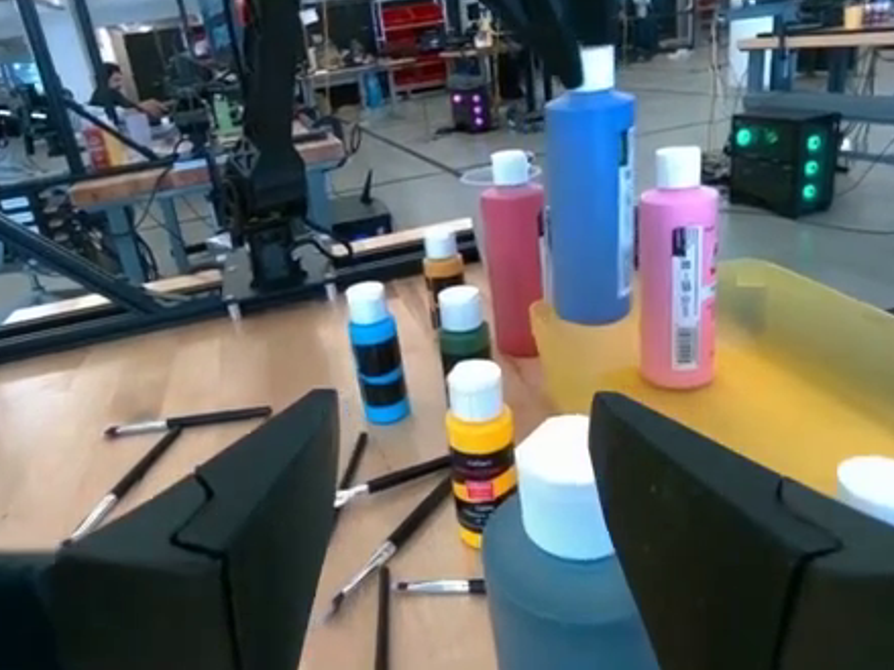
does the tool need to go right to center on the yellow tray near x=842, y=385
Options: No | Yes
Yes
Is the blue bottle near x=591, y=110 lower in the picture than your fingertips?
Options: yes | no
no
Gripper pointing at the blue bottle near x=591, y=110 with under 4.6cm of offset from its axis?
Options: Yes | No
No
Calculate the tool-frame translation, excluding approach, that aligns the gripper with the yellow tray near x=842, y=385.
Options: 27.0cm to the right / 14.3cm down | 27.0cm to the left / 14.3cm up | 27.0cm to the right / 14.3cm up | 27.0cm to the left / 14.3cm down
27.0cm to the right / 14.3cm down
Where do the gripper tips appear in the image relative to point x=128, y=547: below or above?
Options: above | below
above
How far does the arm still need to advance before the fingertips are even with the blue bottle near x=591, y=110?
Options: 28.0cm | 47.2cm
28.0cm
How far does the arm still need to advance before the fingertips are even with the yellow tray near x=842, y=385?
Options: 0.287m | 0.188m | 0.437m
0.287m
